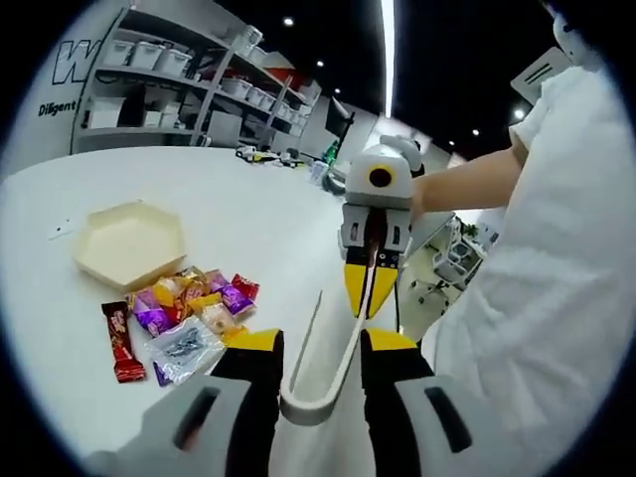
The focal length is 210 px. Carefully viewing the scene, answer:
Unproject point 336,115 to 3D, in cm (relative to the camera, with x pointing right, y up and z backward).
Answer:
(14.5, 123.1, -185.6)

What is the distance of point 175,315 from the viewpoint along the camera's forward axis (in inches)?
7.33

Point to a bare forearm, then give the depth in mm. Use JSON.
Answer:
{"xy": [477, 179], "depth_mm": 262}

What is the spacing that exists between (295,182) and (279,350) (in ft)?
3.542

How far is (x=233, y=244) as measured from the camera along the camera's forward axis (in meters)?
0.380

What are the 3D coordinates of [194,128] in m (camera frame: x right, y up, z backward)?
(-1.461, 1.251, -1.835)

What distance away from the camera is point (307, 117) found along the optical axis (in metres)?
3.995

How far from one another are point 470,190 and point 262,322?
37.5 cm

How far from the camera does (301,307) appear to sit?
0.317 metres

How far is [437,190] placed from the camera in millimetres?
300

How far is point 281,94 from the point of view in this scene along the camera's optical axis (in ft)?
9.419

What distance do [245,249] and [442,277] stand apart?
231.0 cm

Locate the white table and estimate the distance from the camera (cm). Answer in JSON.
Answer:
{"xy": [247, 209], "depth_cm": 54.7}

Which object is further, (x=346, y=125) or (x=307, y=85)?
(x=307, y=85)

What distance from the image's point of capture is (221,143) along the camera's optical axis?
86.83 inches

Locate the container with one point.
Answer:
(130, 242)

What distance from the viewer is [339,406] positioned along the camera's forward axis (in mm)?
184

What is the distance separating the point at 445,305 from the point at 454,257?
62.1 cm

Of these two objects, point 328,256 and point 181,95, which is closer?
point 328,256

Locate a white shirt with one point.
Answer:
(537,257)

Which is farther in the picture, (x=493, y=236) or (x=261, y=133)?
(x=493, y=236)
